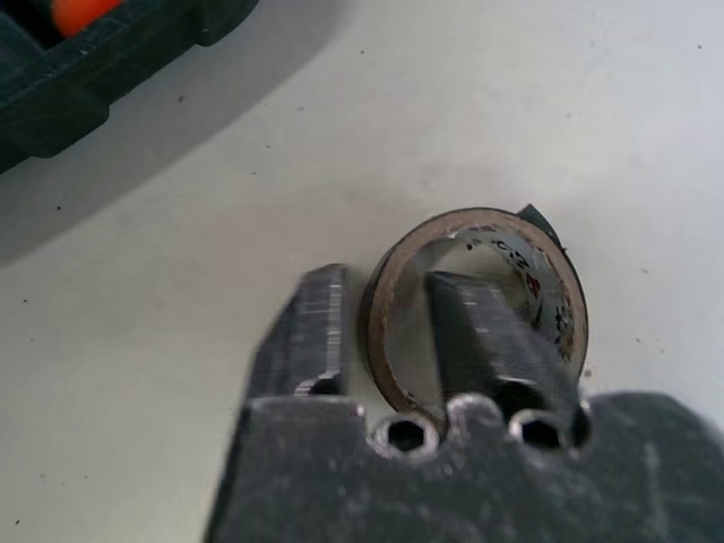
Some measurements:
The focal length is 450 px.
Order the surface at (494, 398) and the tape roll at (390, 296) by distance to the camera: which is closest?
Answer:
the surface at (494, 398)
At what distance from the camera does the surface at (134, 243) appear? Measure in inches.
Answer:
4.3 inches
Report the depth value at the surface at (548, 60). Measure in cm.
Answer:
12.2 centimetres
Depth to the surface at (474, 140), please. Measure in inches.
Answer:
4.6 inches
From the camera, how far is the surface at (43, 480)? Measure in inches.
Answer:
4.0 inches
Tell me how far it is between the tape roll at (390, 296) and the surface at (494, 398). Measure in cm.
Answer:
3.3 centimetres
